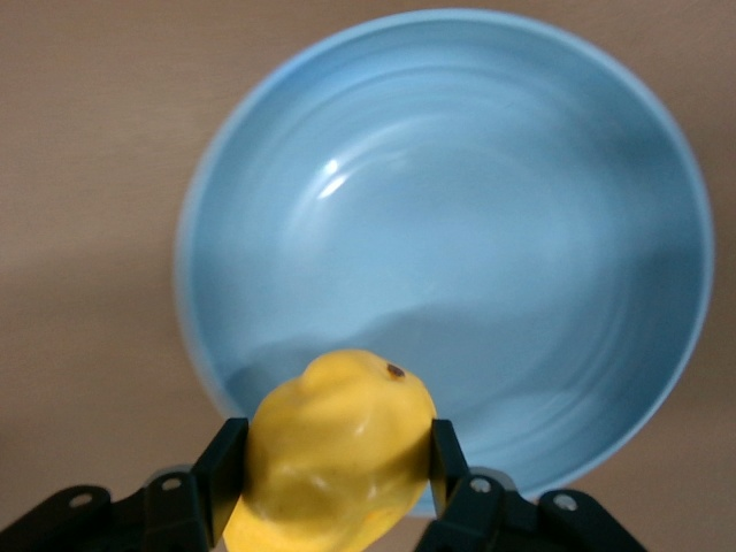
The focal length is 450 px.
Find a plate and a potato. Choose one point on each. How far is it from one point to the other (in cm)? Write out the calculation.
Plate: pixel (483, 230), depth: about 18.2 cm
Potato: pixel (334, 454), depth: about 12.9 cm
Difference in the image plane: about 9.1 cm
Depth difference = 18.2 - 12.9 = 5.3 cm
Total distance = sqrt(difference in the image plane^2 + depth difference^2) = sqrt(9.1^2 + 5.3^2) = 10.5 cm
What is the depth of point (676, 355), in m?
0.171
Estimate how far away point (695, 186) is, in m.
0.157
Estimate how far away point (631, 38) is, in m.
0.163
